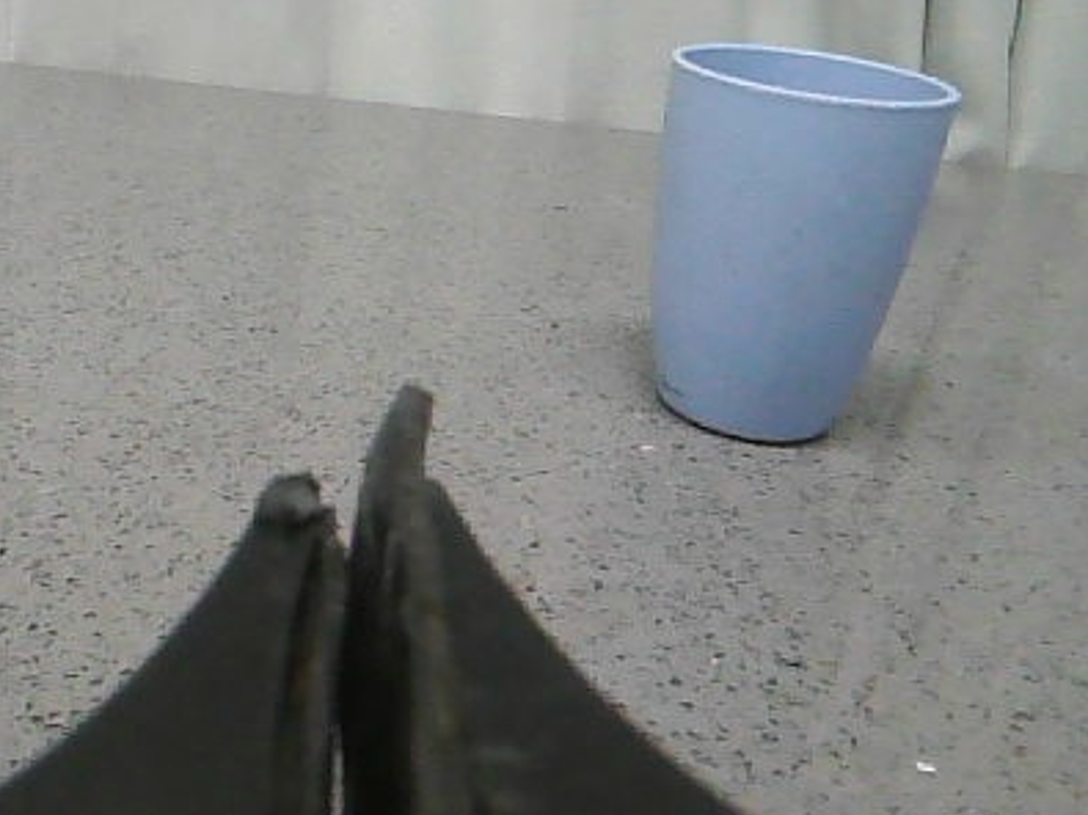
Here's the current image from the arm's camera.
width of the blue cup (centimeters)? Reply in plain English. Width-wise, the blue cup comes in at 6.9 cm.
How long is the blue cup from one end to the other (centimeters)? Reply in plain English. The estimate for the length of the blue cup is 12.1 cm.
